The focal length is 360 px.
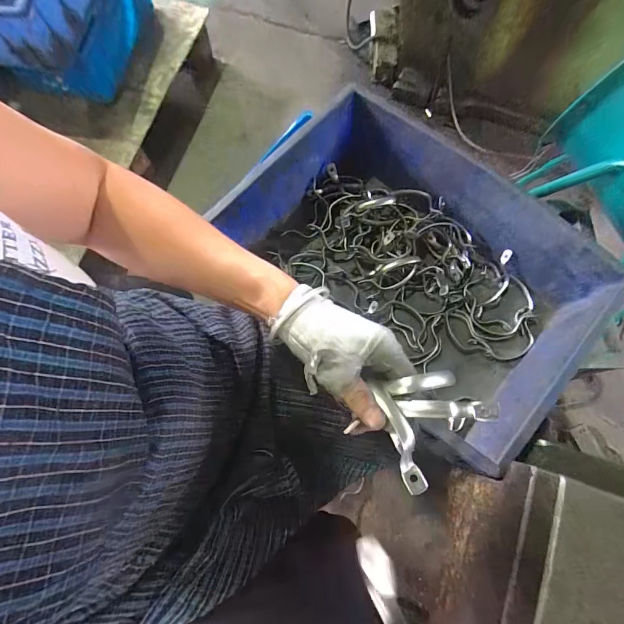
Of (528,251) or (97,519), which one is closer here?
(97,519)

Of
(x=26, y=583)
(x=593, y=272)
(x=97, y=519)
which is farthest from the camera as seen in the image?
(x=593, y=272)

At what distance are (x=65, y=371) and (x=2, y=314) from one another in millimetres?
42

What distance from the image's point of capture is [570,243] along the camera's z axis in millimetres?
510

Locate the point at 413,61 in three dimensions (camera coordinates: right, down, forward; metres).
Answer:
(0.343, -0.835, 1.221)

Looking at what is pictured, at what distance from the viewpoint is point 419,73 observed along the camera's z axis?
1.240 m

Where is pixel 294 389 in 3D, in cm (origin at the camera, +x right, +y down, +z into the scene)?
(-2.2, 10.5, 48.5)

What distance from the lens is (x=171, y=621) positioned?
1.207 ft

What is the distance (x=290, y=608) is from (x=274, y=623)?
0.074ft

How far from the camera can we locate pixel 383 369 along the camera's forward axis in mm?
270

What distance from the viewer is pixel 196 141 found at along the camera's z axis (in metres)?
1.331

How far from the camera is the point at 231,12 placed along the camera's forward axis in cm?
141.2

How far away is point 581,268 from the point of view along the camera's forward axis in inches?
20.53

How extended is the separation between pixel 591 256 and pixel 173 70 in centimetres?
124.7

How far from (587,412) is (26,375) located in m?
1.275

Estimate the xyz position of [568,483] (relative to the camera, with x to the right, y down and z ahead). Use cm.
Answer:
(21.7, 14.5, 29.5)

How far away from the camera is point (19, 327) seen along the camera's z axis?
183 millimetres

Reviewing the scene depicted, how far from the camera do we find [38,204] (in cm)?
27.2

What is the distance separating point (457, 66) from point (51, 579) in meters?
1.535

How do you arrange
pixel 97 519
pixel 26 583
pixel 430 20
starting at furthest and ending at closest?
pixel 430 20
pixel 97 519
pixel 26 583

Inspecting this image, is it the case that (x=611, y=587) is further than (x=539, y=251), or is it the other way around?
(x=539, y=251)

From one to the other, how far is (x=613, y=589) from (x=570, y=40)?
52.54 inches

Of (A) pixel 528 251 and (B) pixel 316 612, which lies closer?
(B) pixel 316 612
